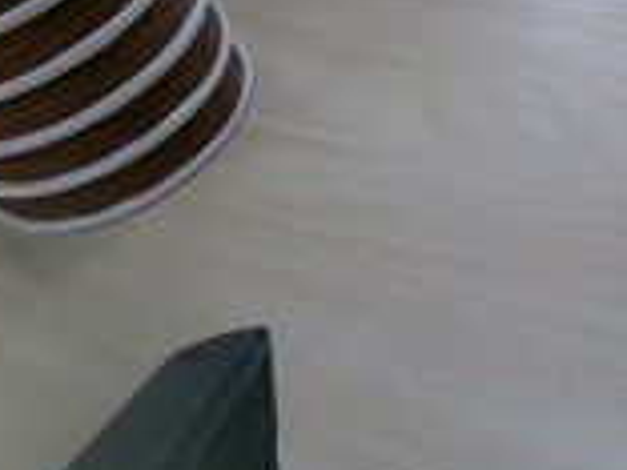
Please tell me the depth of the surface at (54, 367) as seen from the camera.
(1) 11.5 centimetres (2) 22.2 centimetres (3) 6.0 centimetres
(2) 22.2 centimetres
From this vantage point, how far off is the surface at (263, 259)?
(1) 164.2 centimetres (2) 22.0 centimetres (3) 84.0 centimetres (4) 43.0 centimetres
(2) 22.0 centimetres
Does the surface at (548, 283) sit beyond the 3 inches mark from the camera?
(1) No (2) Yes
(2) Yes
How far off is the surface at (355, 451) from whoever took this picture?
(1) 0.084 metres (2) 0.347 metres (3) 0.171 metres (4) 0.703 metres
(3) 0.171 metres
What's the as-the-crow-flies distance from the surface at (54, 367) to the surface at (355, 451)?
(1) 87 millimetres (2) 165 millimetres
(1) 87 millimetres
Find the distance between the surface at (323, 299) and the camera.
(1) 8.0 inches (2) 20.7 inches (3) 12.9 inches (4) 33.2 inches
(1) 8.0 inches
